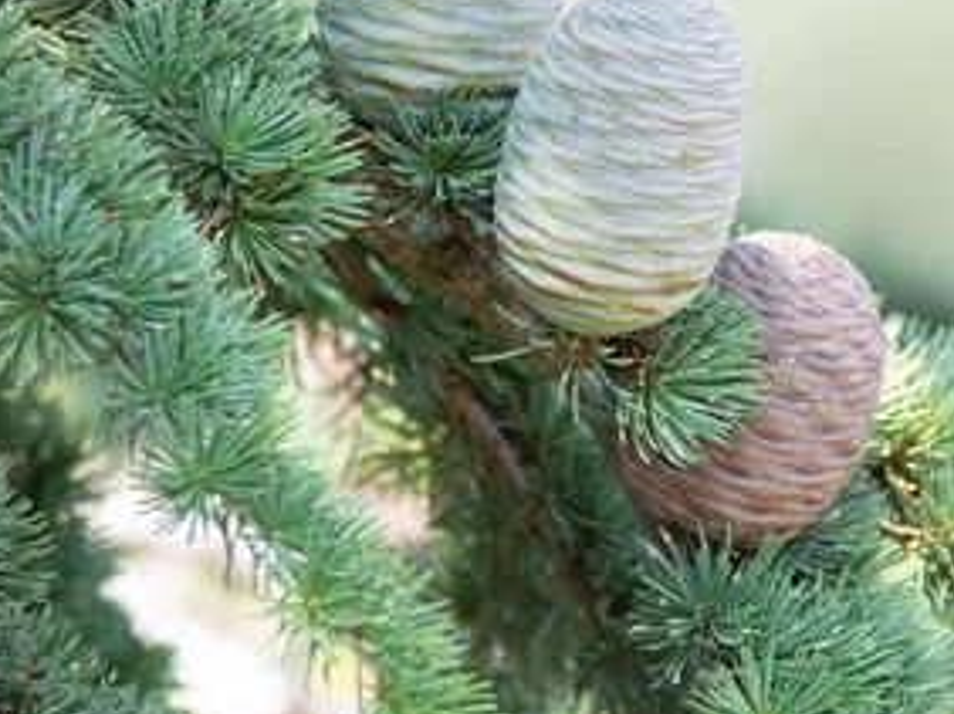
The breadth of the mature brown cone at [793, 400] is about 46mm.
